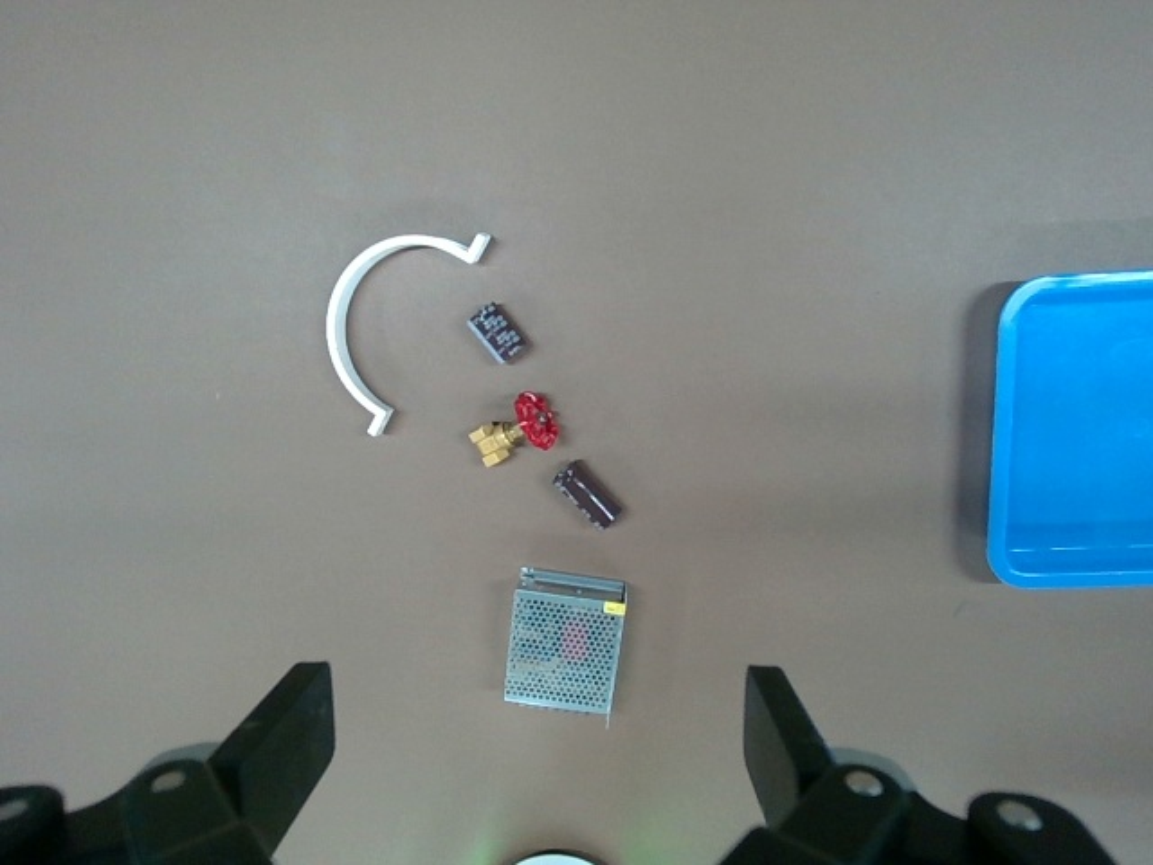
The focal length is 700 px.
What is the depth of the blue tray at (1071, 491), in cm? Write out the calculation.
Actual size ≈ 26.0 cm
Edge pixels: (1070, 276), (1070, 586)
Size in pixels = 586 − 276 = 310 px
Depth = focal length × actual size / size in pixels = 700 × 26.0 / 310 = 58.7 cm
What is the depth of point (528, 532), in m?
0.643
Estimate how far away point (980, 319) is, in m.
0.589
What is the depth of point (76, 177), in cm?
60.7
